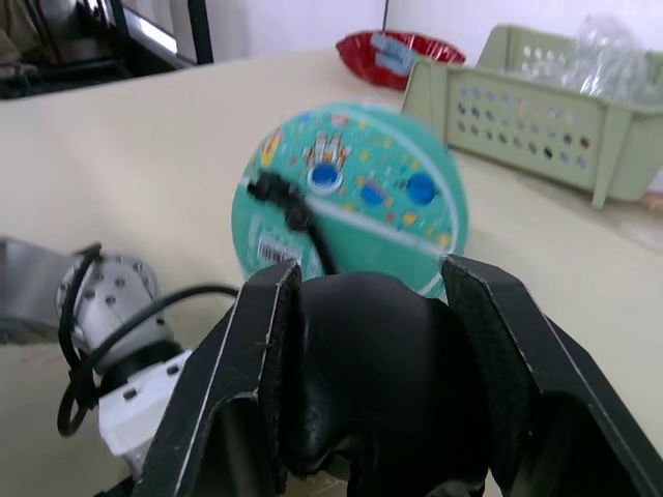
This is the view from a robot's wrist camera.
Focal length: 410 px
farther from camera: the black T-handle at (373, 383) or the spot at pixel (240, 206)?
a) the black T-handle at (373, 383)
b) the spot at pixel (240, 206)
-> b)
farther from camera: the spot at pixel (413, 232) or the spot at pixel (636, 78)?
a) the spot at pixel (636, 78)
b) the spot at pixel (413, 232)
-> a)
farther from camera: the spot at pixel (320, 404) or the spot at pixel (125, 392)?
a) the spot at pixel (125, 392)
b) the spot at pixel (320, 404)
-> a)
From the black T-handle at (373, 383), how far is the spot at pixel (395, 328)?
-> 1.2 cm
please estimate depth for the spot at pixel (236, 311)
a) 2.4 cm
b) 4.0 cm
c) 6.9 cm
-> c)
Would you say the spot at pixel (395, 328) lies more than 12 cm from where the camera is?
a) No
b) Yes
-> a)
